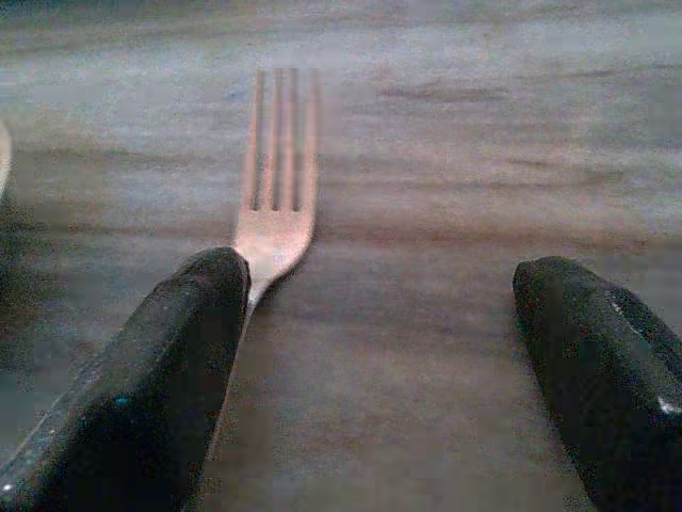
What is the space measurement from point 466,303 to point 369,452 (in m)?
0.040

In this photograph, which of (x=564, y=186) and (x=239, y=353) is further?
(x=564, y=186)

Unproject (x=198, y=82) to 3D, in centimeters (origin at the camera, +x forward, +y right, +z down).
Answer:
(17.7, -5.8, -6.8)

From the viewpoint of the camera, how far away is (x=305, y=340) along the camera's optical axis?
9.9 centimetres

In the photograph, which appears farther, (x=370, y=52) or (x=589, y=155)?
(x=370, y=52)

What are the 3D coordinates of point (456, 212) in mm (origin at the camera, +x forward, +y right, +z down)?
(119, 32, -10)

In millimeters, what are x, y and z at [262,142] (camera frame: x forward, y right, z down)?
(147, -26, -36)

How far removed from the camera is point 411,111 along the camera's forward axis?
150 millimetres

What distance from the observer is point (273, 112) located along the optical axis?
0.157 meters

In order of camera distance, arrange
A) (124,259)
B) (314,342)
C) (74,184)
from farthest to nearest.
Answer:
(74,184)
(124,259)
(314,342)

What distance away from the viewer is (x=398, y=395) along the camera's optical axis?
0.291 feet

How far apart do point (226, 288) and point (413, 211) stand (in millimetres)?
58

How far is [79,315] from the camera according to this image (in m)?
0.108

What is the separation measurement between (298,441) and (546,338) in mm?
52

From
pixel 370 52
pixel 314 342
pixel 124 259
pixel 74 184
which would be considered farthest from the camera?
pixel 370 52

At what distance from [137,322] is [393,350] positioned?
0.173ft

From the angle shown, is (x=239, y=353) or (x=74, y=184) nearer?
(x=239, y=353)

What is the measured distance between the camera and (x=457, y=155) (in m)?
0.134

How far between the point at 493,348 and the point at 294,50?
0.152 meters

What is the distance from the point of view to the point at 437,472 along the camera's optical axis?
7.9 centimetres

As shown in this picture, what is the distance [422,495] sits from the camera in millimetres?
77

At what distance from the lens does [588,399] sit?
69 millimetres

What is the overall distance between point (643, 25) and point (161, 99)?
0.632ft
